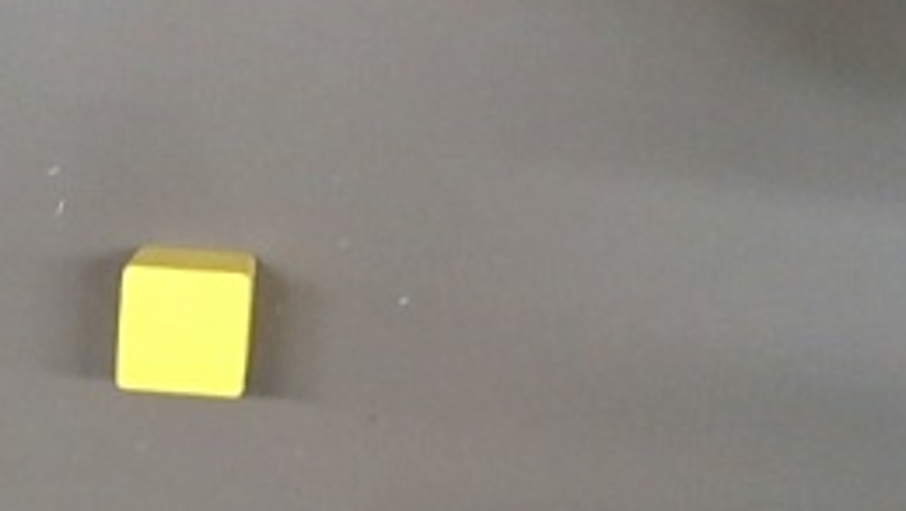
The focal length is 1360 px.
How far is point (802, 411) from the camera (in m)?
0.57
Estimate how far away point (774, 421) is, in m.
0.57
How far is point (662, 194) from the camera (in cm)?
56.2
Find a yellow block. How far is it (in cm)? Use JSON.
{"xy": [187, 299], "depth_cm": 52.7}
